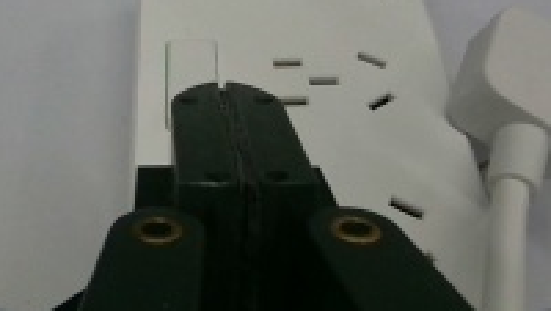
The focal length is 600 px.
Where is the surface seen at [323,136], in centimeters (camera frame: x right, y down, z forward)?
(1.2, -0.5, 15.6)

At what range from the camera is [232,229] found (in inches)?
3.12

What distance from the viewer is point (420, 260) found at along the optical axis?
2.78 inches

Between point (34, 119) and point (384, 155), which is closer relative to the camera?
point (384, 155)

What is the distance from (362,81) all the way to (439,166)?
2.9cm

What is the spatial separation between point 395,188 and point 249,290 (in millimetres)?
77

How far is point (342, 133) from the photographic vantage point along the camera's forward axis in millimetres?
157

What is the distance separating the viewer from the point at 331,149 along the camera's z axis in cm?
15.4

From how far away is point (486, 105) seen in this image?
0.152 meters

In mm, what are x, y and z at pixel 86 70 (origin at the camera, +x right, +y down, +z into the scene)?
(-61, -27, 186)

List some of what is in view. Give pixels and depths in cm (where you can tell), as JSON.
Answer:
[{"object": "white cord", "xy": [508, 229]}, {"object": "strip", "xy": [304, 12], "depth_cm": 17.6}, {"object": "rocker switch", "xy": [188, 61], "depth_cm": 16.2}, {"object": "white plug", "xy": [538, 86], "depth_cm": 15.4}]

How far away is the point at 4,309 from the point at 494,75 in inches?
5.26

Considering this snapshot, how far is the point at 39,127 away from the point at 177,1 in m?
0.057

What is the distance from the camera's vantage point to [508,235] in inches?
5.47

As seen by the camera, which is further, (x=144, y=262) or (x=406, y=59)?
(x=406, y=59)

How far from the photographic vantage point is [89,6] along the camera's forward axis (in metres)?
0.200

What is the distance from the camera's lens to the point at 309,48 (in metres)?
0.169

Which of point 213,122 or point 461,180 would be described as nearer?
point 213,122
